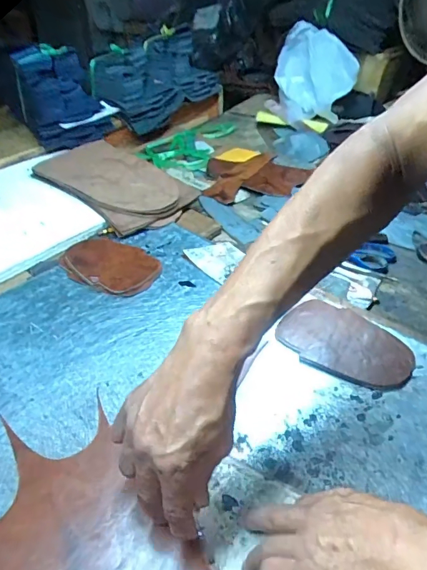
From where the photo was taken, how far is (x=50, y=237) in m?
0.704

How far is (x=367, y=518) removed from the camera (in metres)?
0.252

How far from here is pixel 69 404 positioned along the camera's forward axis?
17.69 inches

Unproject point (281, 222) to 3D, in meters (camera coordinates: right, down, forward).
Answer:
(0.055, -0.050, 0.332)

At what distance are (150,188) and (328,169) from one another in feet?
1.612

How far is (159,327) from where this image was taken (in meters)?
0.542

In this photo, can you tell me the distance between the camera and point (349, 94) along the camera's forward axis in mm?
1093

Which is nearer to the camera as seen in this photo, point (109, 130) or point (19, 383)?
point (19, 383)

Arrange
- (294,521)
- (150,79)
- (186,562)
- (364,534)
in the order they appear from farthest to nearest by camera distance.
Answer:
(150,79)
(186,562)
(294,521)
(364,534)

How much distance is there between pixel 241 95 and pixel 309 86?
31.9 centimetres

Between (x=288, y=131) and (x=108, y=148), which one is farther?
(x=288, y=131)

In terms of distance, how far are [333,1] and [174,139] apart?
1.859 ft

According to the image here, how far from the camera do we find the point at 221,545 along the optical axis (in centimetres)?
34.0

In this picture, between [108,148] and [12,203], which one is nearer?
[12,203]

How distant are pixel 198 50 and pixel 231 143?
0.418 meters

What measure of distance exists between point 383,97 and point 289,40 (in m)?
0.321

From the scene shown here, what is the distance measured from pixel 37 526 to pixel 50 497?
25 millimetres

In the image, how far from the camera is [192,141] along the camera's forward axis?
1060mm

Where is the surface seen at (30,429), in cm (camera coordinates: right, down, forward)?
(-18.9, 14.8, 42.8)

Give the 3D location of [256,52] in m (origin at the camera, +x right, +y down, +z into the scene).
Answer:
(0.148, -0.789, 1.410)

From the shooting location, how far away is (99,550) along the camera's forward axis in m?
0.339

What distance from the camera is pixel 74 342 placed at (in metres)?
0.525

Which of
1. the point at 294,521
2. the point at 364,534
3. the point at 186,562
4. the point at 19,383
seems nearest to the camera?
the point at 364,534
